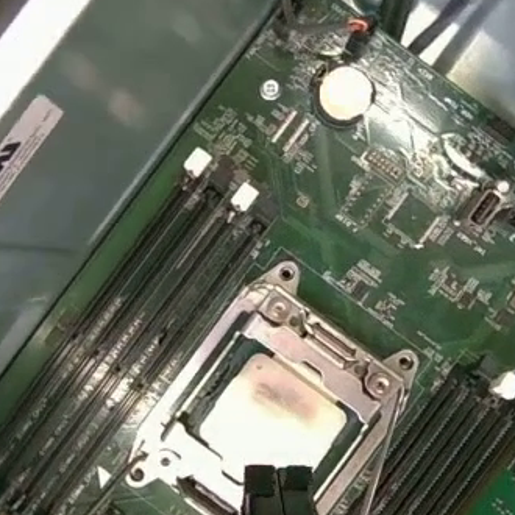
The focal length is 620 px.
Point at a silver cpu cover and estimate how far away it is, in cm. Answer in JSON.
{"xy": [278, 389], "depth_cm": 22.4}
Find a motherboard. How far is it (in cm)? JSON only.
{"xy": [358, 286], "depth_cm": 23.3}
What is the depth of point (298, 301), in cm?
22.8
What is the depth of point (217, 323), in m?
0.231
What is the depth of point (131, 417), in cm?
23.1
